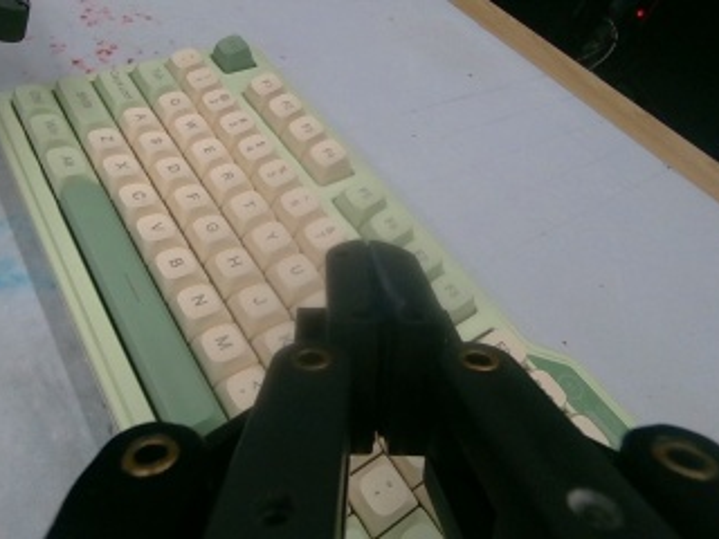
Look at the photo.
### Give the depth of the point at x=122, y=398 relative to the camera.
In camera coordinates, the point at x=122, y=398 has a depth of 15.1 cm.

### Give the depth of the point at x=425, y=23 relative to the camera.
In camera coordinates, the point at x=425, y=23 has a depth of 41.8 cm.

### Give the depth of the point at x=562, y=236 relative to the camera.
In camera coordinates, the point at x=562, y=236 has a depth of 28.8 cm.

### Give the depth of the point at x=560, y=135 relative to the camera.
In camera coordinates, the point at x=560, y=135 has a depth of 35.7 cm.

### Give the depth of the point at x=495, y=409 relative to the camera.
In camera coordinates, the point at x=495, y=409 has a depth of 6.4 cm.

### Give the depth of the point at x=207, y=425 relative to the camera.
In camera coordinates, the point at x=207, y=425 has a depth of 14.7 cm.

